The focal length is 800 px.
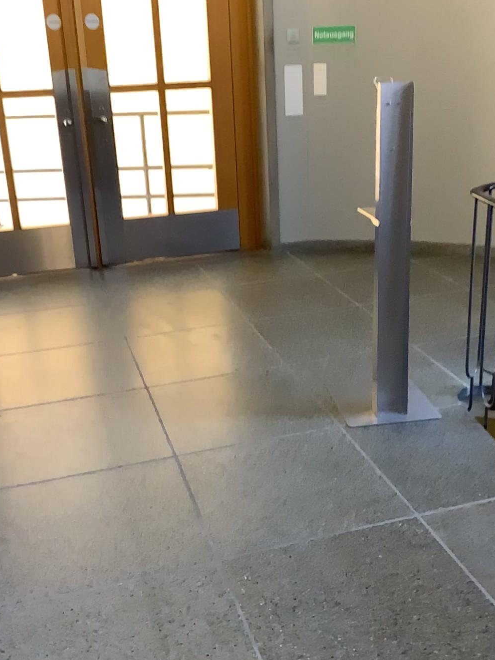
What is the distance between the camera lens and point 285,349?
404 cm

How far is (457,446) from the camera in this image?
3.09 m

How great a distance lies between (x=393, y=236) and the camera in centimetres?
313

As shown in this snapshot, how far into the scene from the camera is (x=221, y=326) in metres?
4.38

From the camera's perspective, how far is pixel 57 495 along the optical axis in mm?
2870

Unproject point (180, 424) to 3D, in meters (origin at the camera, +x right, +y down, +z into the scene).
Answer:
(-0.28, 0.39, 3.35)

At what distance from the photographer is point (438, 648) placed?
2.10 meters

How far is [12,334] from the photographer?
445cm

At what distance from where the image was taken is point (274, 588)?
92.6 inches

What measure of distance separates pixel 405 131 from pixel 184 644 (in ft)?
6.55

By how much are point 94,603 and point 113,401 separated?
1.35 m

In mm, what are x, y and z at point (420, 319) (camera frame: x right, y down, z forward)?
(935, -58, 4293)

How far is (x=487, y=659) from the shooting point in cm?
206

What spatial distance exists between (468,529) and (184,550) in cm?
92

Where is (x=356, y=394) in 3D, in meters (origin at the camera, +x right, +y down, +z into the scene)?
(0.49, 0.29, 3.55)
